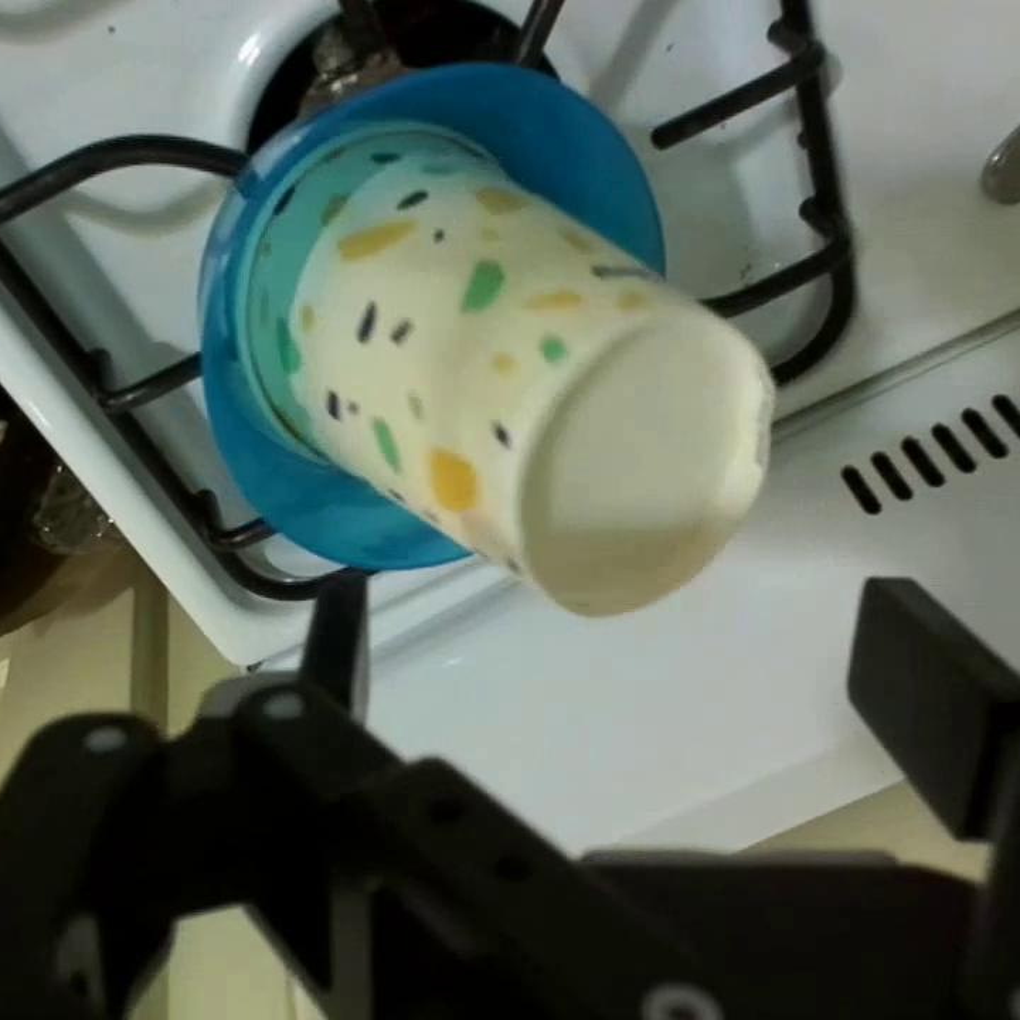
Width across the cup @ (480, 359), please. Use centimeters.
Around 6.2 centimeters, I'd say.
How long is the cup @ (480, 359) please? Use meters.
About 0.116 meters.
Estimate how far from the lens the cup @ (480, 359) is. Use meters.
0.178 meters, roughly.
